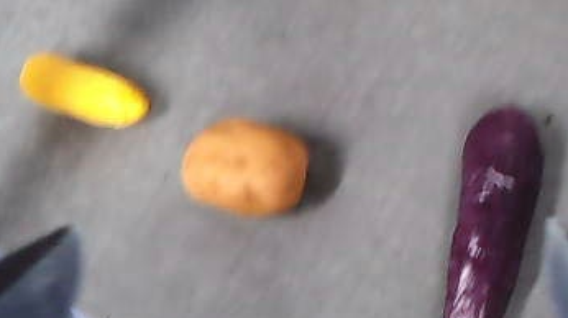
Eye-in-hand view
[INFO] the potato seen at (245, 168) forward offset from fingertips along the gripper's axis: 29.9 cm
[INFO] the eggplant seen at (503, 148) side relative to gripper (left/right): right
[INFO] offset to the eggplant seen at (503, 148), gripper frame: right 10.2 cm; down 10.2 cm; forward 26.0 cm
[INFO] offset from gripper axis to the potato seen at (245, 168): left 4.7 cm; down 13.3 cm
